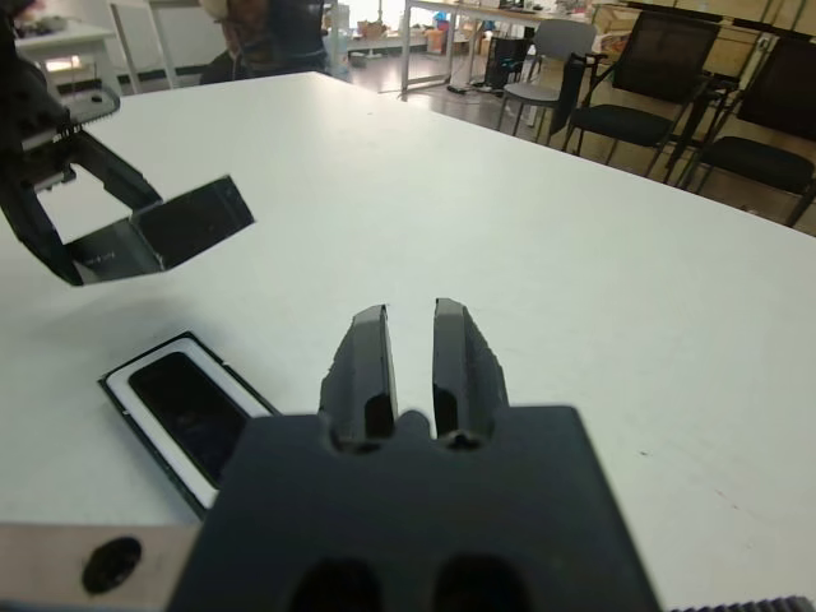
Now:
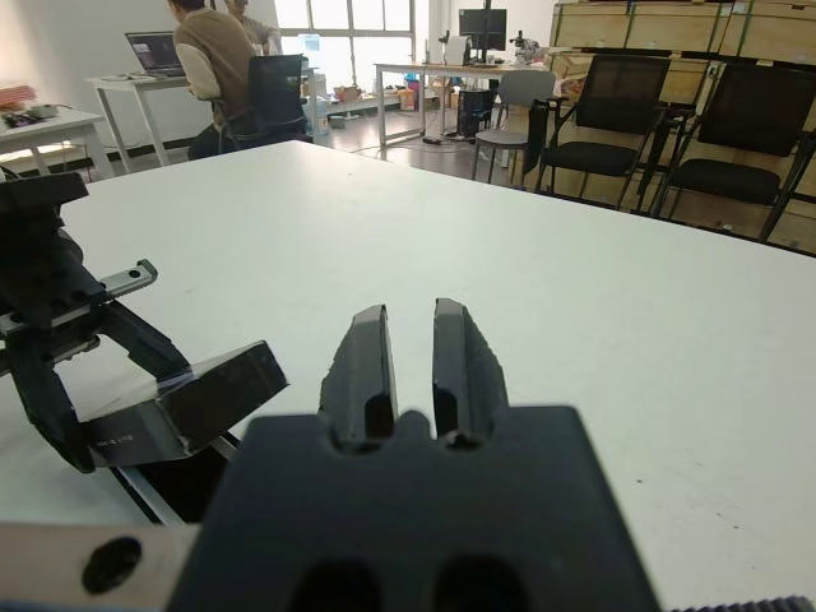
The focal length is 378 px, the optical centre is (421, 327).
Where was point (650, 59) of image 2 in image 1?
[700, 22]
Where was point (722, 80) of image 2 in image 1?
[771, 55]
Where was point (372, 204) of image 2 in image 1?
[389, 148]
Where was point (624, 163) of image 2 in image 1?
[656, 134]
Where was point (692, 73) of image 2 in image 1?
[742, 43]
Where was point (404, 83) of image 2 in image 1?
[433, 23]
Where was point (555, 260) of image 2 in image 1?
[576, 224]
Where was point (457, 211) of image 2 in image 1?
[478, 163]
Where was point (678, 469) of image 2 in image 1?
[678, 445]
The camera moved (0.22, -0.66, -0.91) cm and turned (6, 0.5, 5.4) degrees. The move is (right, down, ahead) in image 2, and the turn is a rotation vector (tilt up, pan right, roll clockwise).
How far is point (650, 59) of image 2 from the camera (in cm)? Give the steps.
In image 1: (700, 22)
Lens distortion: too large to triangulate
Estimated depth ≈ 191.5 cm
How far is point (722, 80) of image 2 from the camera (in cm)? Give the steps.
In image 1: (771, 55)
Lens distortion: too large to triangulate
Estimated depth ≈ 174.0 cm
